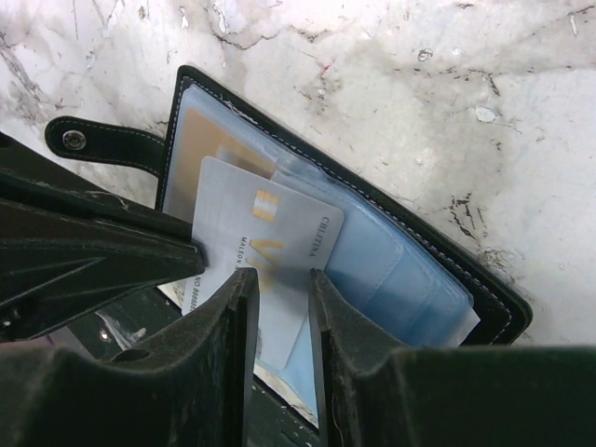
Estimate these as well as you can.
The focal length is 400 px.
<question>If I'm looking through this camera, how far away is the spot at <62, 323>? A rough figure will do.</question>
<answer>16 centimetres</answer>
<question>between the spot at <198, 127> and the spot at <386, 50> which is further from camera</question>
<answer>the spot at <198, 127></answer>
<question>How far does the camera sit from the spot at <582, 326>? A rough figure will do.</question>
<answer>10 centimetres</answer>
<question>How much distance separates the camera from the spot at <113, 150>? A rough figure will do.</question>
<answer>20 centimetres</answer>
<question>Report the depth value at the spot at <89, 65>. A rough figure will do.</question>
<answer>22 centimetres</answer>
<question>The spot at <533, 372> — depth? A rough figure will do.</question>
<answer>3 centimetres</answer>
